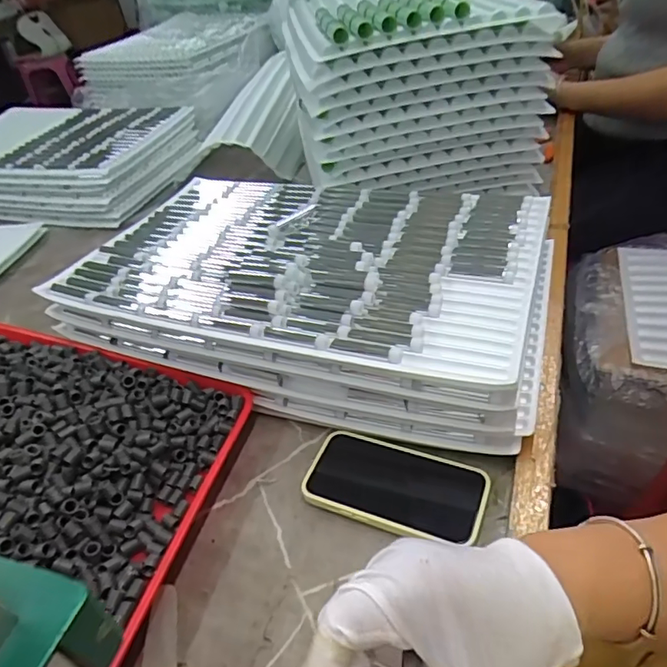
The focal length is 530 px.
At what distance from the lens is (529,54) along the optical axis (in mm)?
652

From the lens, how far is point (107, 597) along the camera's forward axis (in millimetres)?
389

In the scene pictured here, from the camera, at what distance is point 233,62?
46.94 inches

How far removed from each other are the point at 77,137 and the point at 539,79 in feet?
2.75

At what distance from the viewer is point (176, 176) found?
3.313ft

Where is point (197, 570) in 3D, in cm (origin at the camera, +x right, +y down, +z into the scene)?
(-10.9, 19.0, 42.3)

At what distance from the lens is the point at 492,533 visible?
0.42m

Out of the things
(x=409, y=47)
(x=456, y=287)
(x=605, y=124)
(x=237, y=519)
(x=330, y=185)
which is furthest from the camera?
(x=605, y=124)

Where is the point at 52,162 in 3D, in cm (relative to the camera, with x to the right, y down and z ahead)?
(-51.1, -31.1, 95.9)

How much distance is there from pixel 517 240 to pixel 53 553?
506 millimetres

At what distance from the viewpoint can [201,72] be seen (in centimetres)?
110.5

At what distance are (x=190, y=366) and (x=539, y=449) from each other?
34.2cm

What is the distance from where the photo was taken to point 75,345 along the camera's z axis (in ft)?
1.88

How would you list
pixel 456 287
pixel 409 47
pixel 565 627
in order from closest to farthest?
pixel 565 627 → pixel 456 287 → pixel 409 47

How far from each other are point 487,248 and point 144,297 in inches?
13.97

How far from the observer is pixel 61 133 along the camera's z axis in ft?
3.46

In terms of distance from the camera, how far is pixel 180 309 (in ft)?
1.69

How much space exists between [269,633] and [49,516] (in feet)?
0.65

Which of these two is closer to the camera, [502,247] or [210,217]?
[502,247]

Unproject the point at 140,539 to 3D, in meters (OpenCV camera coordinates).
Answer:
(-0.161, 0.171, 0.438)

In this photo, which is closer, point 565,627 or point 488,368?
point 565,627

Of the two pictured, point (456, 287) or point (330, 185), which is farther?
point (330, 185)

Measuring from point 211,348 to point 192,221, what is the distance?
223 mm
